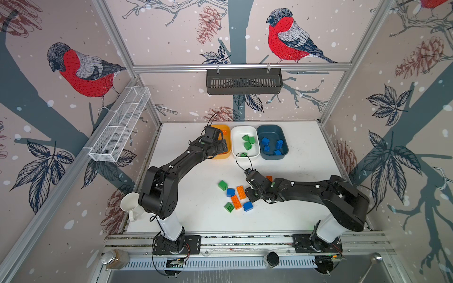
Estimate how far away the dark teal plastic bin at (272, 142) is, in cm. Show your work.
Actual size ≈ 17.0 cm
Opposite edges: (259, 144), (286, 139)
Size in pixels = √((286 - 259)² + (144 - 139)²) = 27 px
Focal length ≈ 170 px
Distance = focal length × actual size / size in pixels = 170 × 17.0 / 27 = 107.0 cm
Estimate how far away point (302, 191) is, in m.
0.543
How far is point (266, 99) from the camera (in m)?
1.154
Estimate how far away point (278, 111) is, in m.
1.225
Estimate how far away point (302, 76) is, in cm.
101.9
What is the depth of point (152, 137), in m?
1.209
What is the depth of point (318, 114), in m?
1.227
